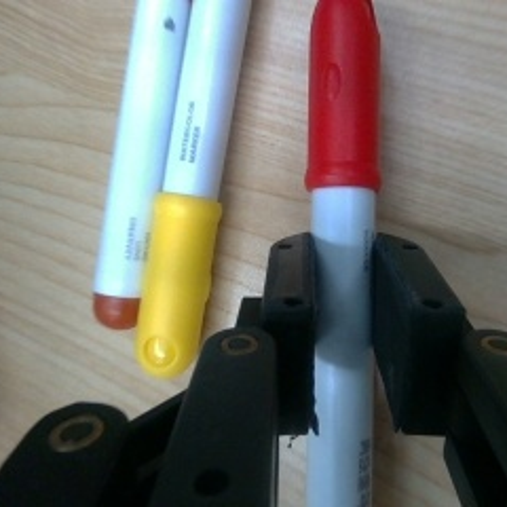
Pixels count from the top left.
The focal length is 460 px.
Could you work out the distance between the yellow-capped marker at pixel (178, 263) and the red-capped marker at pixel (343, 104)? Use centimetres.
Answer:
5.6 cm
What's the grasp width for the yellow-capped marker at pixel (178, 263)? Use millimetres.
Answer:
16 mm
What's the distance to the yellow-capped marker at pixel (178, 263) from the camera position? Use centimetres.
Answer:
11.5 cm
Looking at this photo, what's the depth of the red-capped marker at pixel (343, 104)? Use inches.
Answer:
3.5 in
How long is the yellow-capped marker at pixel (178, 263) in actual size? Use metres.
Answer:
0.046 m
